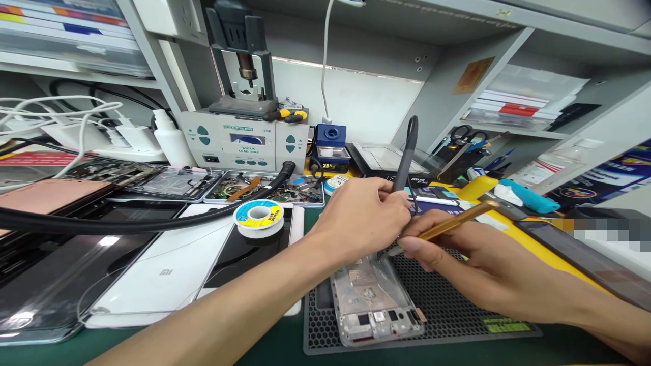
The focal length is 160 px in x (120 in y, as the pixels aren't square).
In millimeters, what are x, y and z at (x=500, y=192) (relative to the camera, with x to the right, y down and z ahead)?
(399, 28, 365)

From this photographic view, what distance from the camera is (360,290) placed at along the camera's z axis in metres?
0.161

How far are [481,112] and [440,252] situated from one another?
1.251 feet

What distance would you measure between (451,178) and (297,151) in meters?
0.396

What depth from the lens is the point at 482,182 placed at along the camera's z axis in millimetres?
328

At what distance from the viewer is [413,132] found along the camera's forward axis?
19.6cm

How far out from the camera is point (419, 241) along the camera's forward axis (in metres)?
0.139

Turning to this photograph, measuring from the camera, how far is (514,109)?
1.029ft

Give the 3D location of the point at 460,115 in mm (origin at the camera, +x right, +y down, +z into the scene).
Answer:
(272, -178, 323)

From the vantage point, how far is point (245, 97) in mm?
272

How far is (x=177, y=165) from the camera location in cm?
28.5

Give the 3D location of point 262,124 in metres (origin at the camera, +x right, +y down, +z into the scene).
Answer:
(-0.092, -0.118, 0.246)

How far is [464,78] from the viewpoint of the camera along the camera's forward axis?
31.0cm

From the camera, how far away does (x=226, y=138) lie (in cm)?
25.6

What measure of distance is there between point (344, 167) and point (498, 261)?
283 mm

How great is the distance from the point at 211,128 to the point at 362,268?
0.325 m
